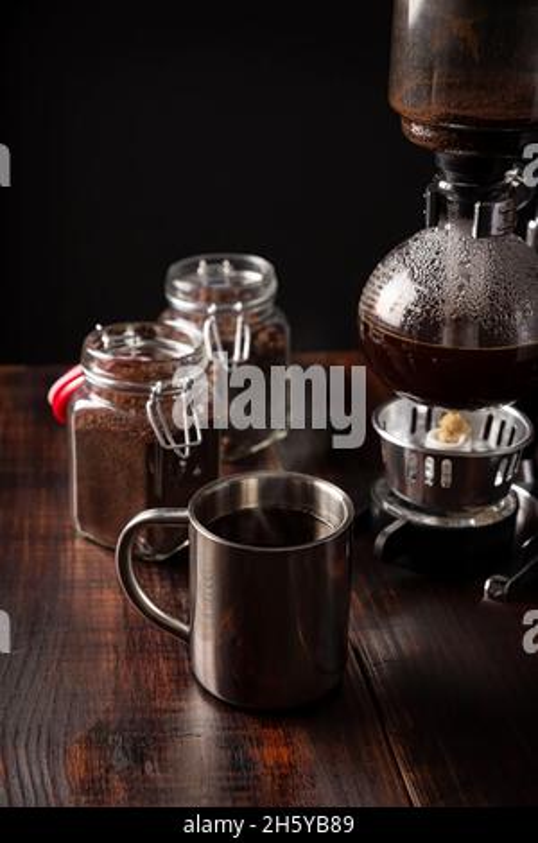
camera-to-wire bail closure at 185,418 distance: 1075 millimeters
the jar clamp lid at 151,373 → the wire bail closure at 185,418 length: 29 millimeters
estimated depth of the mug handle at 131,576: 988 millimeters
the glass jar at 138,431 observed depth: 1072 millimeters
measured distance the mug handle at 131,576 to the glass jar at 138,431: 107 millimeters
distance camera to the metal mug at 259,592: 941 millimeters
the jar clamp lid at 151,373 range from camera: 1081 millimeters
